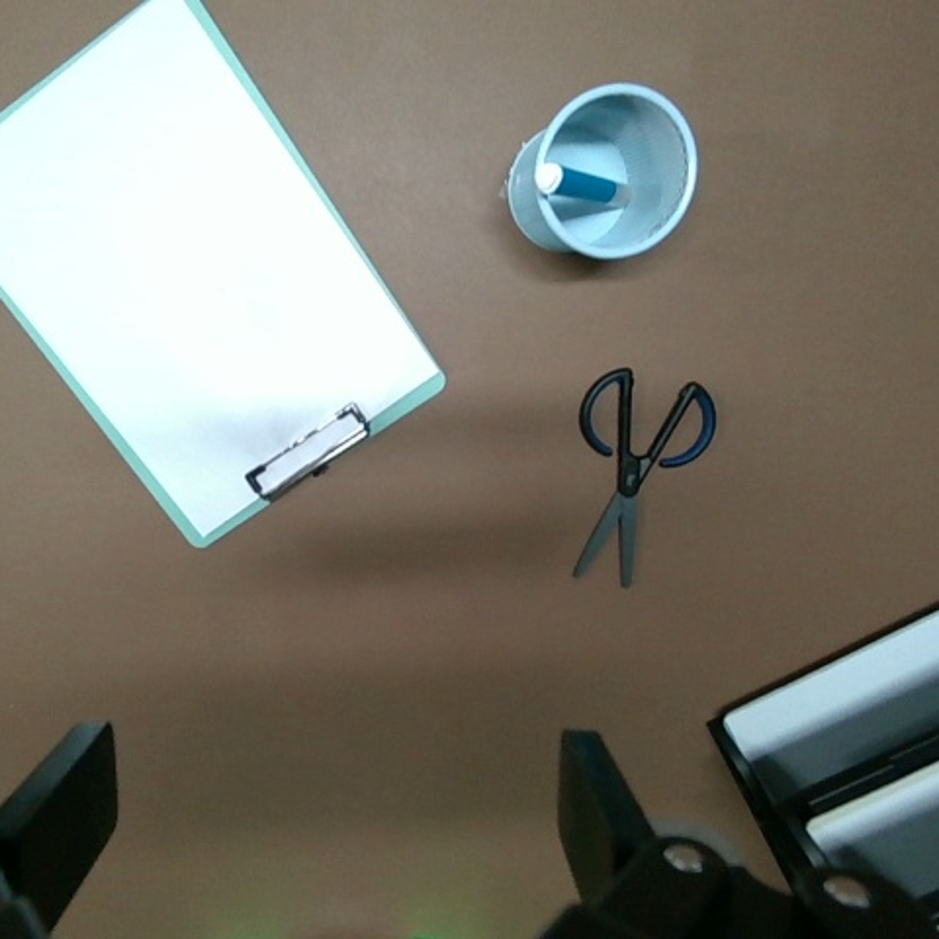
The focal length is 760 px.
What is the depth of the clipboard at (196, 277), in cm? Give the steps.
True span ≈ 30.9 cm
Edge pixels: (45, 80), (334, 457)
Span in pixels = √((334 - 45)² + (457 - 80)²) = 475 px
Depth = focal length × true span / span in pixels = 760 × 30.9 / 475 = 49.4 cm
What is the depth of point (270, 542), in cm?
56.2
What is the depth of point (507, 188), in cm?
49.9
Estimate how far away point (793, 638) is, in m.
0.589
